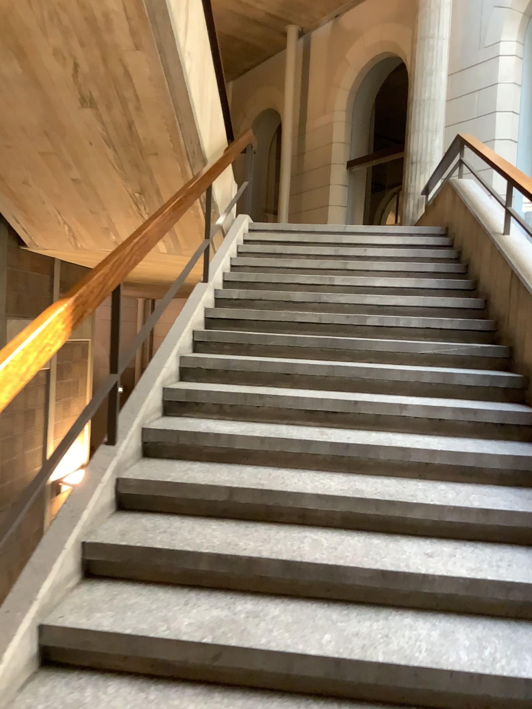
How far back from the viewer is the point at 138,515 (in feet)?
7.92

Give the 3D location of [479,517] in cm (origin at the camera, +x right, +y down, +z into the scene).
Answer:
(85, 68, 234)

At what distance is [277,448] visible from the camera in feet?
9.07

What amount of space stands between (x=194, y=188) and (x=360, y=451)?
178cm

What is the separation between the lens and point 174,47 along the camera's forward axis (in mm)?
4016

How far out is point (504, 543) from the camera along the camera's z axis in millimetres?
2318

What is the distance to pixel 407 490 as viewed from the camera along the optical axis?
2457 mm

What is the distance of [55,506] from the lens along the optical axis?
6.98ft

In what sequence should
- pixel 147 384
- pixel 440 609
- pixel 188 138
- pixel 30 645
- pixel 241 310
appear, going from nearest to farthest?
1. pixel 30 645
2. pixel 440 609
3. pixel 147 384
4. pixel 241 310
5. pixel 188 138

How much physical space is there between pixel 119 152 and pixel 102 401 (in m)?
2.93

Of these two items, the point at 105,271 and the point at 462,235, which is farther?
the point at 462,235

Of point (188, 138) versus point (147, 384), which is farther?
point (188, 138)

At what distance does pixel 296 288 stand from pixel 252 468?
82.3 inches

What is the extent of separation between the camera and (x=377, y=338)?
3.71 metres

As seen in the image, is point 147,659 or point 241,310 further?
point 241,310

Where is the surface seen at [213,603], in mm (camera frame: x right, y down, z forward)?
(-176, 876, 2004)

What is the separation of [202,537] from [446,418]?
4.66 ft

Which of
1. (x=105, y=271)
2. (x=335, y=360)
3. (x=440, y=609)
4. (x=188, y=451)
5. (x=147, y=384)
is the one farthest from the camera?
(x=335, y=360)

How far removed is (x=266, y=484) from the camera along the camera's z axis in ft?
8.14

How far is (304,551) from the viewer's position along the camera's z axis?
2135 millimetres

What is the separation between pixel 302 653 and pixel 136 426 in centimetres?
132

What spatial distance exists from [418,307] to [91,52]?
2.79m

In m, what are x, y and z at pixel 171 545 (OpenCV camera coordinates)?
(-0.34, 0.72, 2.14)
